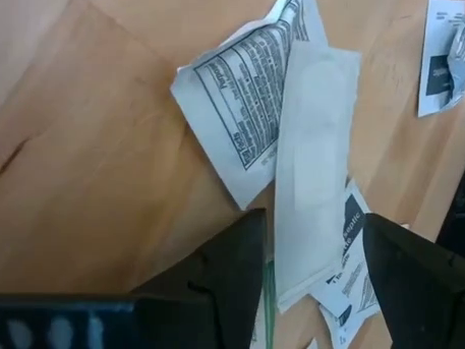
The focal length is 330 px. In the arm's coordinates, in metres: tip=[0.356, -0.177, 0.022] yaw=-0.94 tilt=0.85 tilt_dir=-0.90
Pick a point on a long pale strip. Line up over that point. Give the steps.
Long pale strip: at (308, 176)
Spot straight below the gripper: (292, 218)
Gap right in the image ≈ 0.008 m
Gap up in the image ≈ 0.014 m
Image right, in the arm's axes = (cos(yaw), sin(yaw)) = (cos(-0.94), sin(-0.94)) = (0.590, -0.808)
Image up, in the arm's axes = (-sin(yaw), cos(yaw)) = (0.808, 0.590)
Move = gap right × image right + gap up × image up = 0.008 × (0.590, -0.808) + 0.014 × (0.808, 0.590) = (0.016, 0.002) m
Target = tip + move = (0.356, -0.177) + (0.016, 0.002) = (0.372, -0.175) m
Distance to move = √(0.016² + 0.002²) = 0.016 m
Lined up before the move (within 0.02 m)? 0.016 < 0.02, so yes
